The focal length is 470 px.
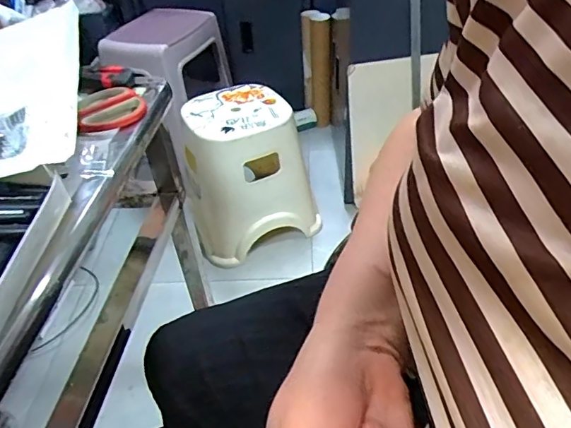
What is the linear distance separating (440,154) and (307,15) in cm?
158.9

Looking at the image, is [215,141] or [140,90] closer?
[140,90]

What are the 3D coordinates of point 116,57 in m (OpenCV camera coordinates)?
(-0.492, -0.457, 1.385)

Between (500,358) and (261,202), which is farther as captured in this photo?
(261,202)

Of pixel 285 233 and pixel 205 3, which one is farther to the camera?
pixel 205 3

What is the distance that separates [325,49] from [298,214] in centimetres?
62.6

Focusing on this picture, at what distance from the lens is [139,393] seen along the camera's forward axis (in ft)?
3.350

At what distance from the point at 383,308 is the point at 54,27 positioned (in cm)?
58.1

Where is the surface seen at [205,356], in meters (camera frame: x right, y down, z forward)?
(-0.078, 0.140, 0.466)

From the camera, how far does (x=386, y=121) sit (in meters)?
1.268

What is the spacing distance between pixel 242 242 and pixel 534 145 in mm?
1129

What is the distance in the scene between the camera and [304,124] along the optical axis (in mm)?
1804

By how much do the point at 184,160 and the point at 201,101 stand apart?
0.195 meters

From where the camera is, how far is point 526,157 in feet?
0.532

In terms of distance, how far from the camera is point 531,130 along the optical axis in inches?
6.39

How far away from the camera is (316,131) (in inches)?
71.08

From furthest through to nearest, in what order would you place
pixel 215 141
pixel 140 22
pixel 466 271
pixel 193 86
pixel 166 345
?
pixel 193 86 → pixel 140 22 → pixel 215 141 → pixel 166 345 → pixel 466 271

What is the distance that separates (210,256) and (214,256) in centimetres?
1.5

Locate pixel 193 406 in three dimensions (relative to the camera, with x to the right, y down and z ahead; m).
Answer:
(-0.090, 0.190, 0.468)

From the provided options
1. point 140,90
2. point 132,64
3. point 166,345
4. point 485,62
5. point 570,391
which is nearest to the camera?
point 570,391

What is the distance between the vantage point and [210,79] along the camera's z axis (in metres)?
1.896

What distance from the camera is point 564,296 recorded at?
0.134 m

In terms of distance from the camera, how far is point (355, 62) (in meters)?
1.156
